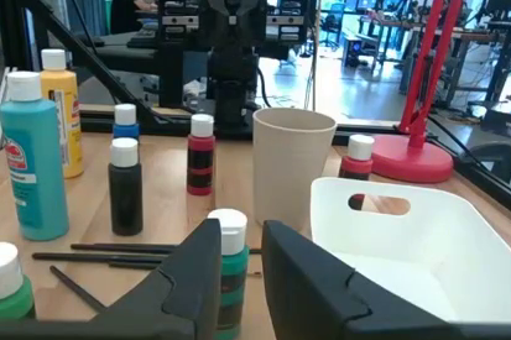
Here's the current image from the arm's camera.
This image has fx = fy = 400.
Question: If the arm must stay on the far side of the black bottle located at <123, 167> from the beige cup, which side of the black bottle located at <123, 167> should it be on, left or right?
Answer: left

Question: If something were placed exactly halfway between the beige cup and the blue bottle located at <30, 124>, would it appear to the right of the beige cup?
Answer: no

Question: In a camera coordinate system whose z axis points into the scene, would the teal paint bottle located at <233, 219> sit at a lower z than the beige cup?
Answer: yes

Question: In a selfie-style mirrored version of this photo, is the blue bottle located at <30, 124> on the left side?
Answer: no

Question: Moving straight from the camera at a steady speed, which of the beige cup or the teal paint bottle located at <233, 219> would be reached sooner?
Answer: the teal paint bottle

